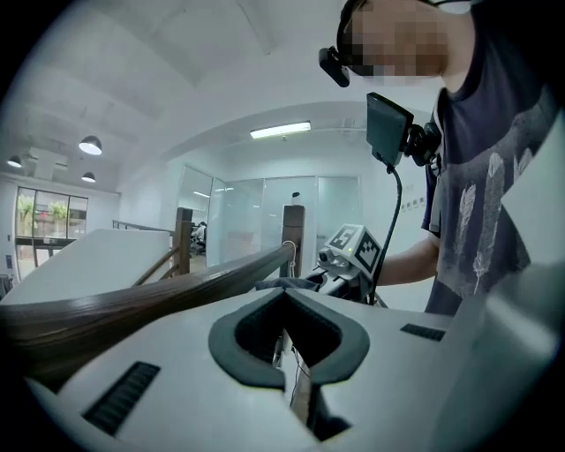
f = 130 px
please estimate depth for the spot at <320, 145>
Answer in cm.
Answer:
265 cm
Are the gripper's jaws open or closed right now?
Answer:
The dark jaws look partly open, with a gap between them but their tips close together.
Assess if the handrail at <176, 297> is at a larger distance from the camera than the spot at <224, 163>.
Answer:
no
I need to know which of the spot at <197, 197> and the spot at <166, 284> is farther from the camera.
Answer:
the spot at <197, 197>
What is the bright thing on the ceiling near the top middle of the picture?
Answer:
It is a long, rectangular ceiling light that is switched on.
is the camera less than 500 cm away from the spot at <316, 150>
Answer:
yes
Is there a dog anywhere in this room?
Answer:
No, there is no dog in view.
